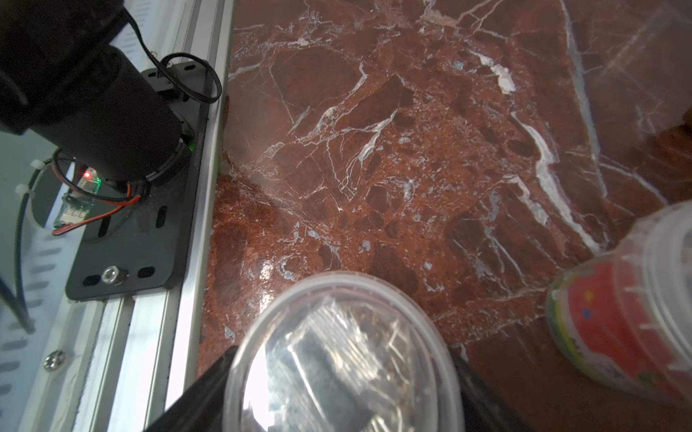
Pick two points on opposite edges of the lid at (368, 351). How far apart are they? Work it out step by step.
Actual span ≈ 6.5 cm
Opposite edges: (237, 351), (448, 351)
Span in the image = 448 − 237 = 211 px
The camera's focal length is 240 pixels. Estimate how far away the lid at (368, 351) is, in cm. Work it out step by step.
Depth = focal length × actual span ÷ span in the image = 240 × 6.5 ÷ 211 = 7.4 cm
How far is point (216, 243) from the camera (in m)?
0.163
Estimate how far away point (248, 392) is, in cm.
7.4
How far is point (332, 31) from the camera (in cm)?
24.5
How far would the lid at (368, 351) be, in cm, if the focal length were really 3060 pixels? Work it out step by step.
Depth = focal length × actual span ÷ span in the image = 3060 × 6.5 ÷ 211 = 94.3 cm
